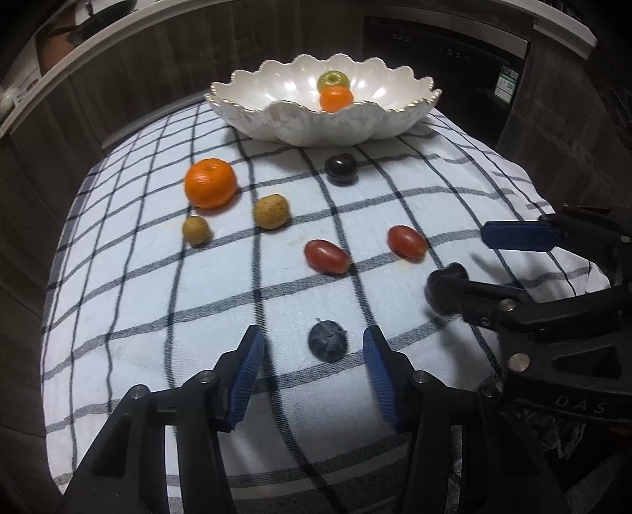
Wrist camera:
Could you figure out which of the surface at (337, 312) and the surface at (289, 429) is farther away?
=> the surface at (337, 312)
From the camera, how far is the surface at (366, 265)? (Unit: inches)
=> 6.1 inches
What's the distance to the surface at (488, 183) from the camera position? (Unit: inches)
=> 7.5 inches
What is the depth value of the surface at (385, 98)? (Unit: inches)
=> 11.0 inches
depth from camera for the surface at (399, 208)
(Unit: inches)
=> 7.2 inches
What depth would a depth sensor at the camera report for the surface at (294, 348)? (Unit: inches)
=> 5.1 inches
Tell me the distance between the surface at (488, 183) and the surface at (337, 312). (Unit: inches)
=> 8.3 inches
